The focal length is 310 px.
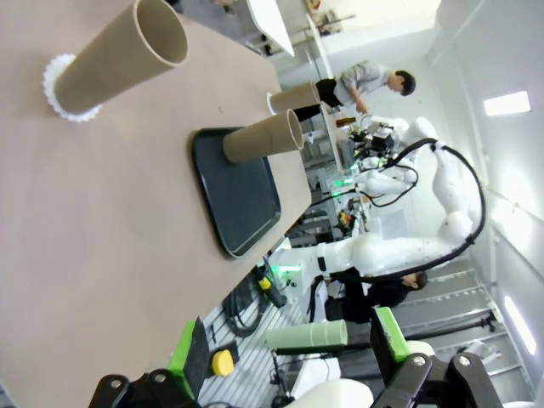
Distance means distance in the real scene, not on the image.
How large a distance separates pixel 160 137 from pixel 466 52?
12.910 feet

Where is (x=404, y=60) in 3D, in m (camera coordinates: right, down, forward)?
(2.090, -2.339, 4.203)

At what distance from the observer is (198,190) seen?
0.545m

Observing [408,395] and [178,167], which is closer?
[408,395]

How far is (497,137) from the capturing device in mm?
2795

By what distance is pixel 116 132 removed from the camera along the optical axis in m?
0.384

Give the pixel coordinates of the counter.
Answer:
(103, 222)

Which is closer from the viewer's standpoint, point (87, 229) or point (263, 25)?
point (87, 229)

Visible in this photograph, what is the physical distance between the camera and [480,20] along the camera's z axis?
225.6 cm

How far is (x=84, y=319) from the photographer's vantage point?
0.284 m

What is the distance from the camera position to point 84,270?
0.987 ft

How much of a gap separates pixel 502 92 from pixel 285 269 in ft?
9.859

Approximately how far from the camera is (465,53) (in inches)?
114.82

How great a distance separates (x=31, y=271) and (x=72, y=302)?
0.195ft

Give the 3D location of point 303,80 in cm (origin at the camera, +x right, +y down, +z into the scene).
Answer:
(43.7, -179.5, 406.6)

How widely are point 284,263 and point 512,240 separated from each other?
320.8 centimetres

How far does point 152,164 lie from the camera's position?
44.5 centimetres
